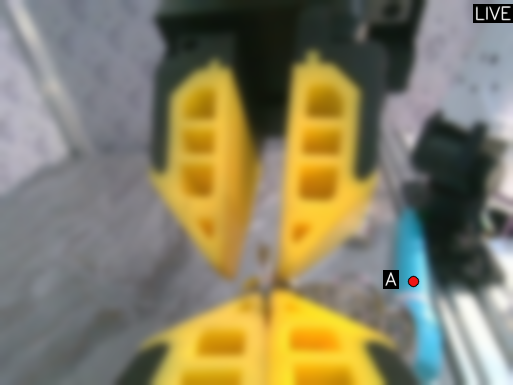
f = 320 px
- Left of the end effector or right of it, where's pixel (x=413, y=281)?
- Right.
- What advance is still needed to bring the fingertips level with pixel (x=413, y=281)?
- ~178 millimetres.
